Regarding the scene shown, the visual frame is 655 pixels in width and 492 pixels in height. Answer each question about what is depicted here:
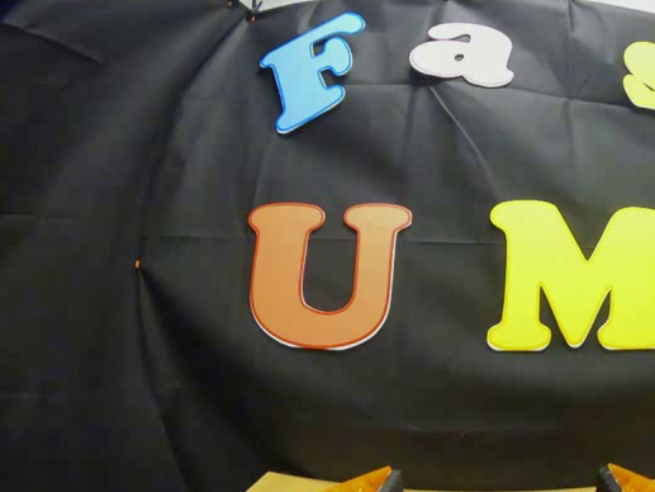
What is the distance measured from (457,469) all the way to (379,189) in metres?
0.615

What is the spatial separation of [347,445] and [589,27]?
1.200 meters

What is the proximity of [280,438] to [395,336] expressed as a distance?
0.352 metres

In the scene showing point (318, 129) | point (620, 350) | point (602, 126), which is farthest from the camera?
point (318, 129)

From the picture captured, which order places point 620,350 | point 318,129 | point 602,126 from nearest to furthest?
point 620,350 → point 602,126 → point 318,129

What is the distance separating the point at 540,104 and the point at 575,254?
365 mm

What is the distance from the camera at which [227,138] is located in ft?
2.938

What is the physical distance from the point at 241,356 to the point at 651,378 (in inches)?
30.34

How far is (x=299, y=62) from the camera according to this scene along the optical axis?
90.0 centimetres

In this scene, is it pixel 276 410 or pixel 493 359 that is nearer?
pixel 493 359

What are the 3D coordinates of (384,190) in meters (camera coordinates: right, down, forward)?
(0.101, -0.115, 0.748)

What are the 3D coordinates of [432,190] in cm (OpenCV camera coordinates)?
(18.5, -11.5, 71.6)

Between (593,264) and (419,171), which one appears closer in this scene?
(593,264)

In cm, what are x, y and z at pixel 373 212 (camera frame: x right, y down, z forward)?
(8.1, -6.8, 74.1)

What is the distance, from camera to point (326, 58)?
2.876 feet

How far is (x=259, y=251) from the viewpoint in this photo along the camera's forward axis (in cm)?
79.5

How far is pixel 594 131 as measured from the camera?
647 mm

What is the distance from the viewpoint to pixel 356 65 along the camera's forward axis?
85.5cm

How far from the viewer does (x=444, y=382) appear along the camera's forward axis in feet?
2.066

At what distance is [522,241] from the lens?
63.4 cm

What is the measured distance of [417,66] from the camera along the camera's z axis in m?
0.797

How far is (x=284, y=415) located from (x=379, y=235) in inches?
16.78
